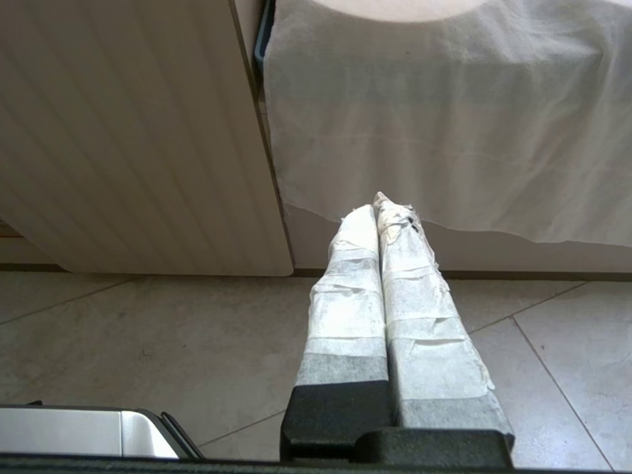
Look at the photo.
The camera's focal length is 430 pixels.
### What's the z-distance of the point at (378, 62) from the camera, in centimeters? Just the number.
38.7

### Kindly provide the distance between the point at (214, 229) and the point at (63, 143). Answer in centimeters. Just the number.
21.1

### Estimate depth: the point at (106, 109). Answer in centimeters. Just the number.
43.6

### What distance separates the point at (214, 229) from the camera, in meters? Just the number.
0.617

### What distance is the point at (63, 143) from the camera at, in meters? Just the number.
0.485

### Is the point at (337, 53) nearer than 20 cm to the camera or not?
nope

